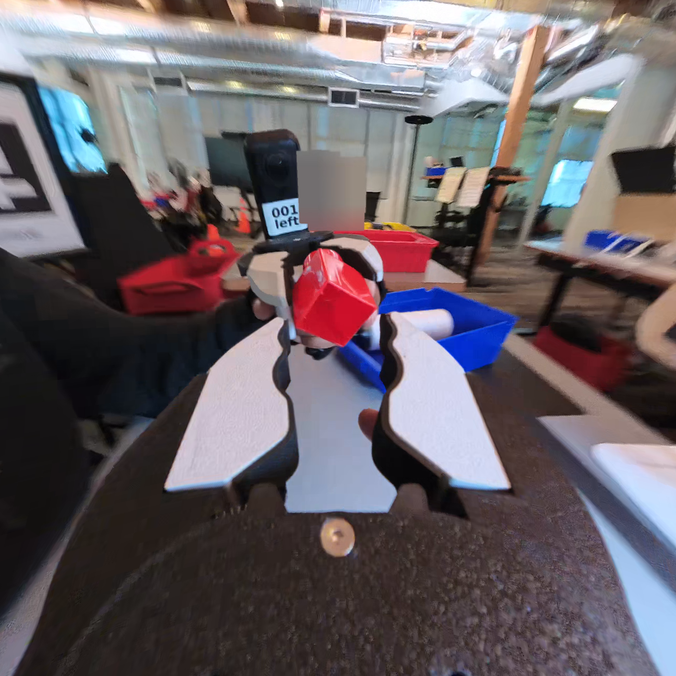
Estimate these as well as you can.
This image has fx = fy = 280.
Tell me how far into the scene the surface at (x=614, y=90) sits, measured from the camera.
Around 3984 millimeters
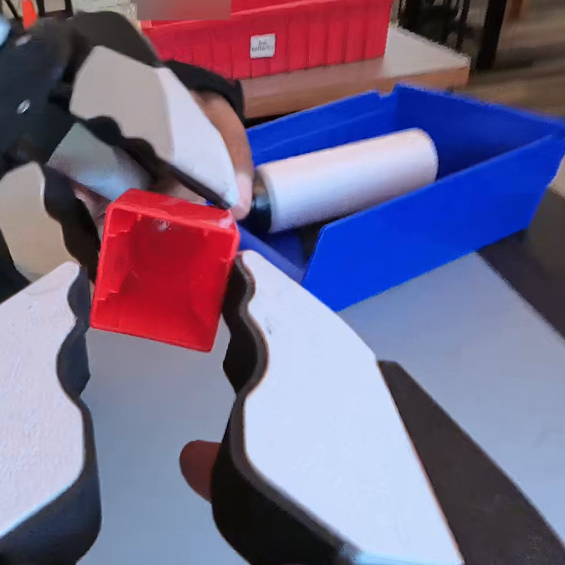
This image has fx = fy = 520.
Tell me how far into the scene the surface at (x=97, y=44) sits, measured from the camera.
Around 186 millimeters
